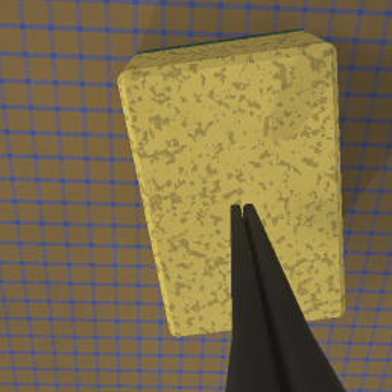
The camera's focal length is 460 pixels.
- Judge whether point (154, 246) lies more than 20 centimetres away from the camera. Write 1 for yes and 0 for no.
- 0
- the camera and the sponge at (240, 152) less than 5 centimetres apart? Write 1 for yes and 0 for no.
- 0
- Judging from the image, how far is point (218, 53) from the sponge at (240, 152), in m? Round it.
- 0.03 metres
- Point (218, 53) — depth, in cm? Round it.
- 13 centimetres
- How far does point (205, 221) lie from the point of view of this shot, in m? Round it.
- 0.14 metres
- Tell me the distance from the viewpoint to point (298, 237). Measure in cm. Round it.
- 14 centimetres
